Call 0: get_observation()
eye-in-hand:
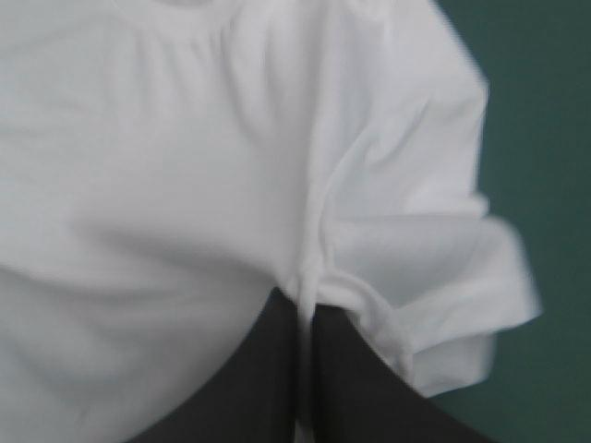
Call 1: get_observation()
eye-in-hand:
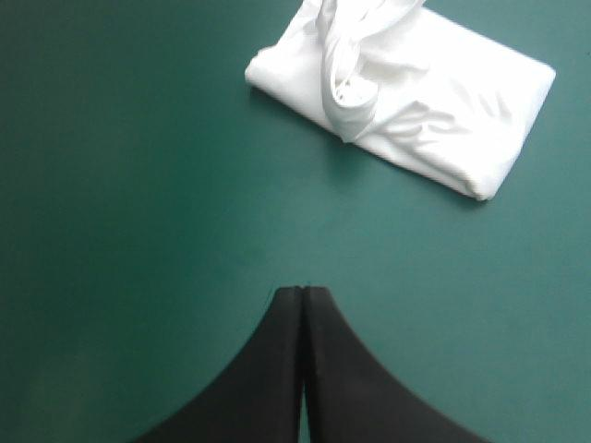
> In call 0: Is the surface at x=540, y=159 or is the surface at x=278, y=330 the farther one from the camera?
The surface at x=540, y=159.
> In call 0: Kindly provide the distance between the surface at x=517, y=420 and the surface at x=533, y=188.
About 5.0 inches.
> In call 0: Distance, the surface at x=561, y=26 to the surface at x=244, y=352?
About 11.8 inches.
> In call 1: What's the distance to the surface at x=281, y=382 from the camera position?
About 3.0 inches.
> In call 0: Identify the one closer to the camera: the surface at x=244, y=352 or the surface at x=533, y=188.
The surface at x=244, y=352.
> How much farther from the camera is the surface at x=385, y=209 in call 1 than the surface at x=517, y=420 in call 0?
7.4 inches.
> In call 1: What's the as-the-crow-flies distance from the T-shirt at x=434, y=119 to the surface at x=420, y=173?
About 2.0 inches.
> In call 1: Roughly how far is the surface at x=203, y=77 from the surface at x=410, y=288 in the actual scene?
About 12.3 inches.
